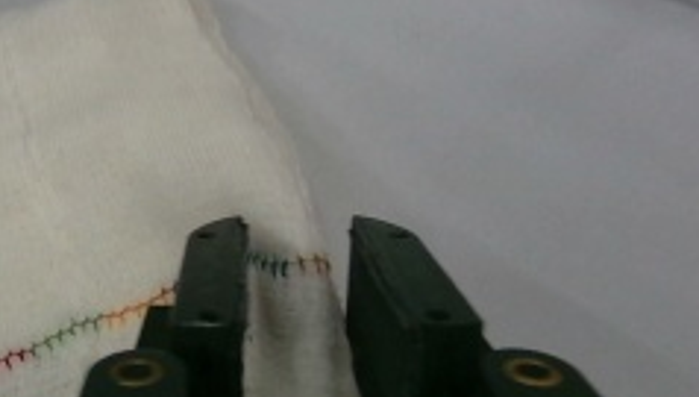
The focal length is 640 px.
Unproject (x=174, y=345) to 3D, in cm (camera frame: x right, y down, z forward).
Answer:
(-2.0, 1.7, 7.1)

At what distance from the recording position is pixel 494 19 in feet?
0.571

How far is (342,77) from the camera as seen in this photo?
0.539ft

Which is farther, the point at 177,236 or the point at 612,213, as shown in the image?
the point at 612,213

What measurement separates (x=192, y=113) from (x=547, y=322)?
82 mm

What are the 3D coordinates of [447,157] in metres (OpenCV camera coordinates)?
(0.021, -0.009, 0.150)

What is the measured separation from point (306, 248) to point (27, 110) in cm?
8.7

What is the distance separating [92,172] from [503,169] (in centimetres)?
8.9

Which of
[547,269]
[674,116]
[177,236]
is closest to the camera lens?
[177,236]

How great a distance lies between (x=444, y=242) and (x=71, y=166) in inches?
3.19

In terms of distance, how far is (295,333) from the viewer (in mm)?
97

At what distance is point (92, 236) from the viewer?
0.385 ft

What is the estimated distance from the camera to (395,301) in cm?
8.1

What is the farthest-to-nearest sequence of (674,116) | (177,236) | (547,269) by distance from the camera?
(674,116) → (547,269) → (177,236)

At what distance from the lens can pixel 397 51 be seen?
0.169m

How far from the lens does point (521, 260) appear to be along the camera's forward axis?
0.136 meters

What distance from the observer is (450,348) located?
75mm

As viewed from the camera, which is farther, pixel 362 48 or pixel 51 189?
pixel 362 48

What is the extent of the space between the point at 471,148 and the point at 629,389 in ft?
0.193

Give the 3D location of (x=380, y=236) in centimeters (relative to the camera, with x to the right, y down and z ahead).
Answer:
(0.4, 0.6, 9.7)

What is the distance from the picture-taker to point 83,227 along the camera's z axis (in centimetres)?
11.9

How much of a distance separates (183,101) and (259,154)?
0.095ft

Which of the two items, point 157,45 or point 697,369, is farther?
point 157,45
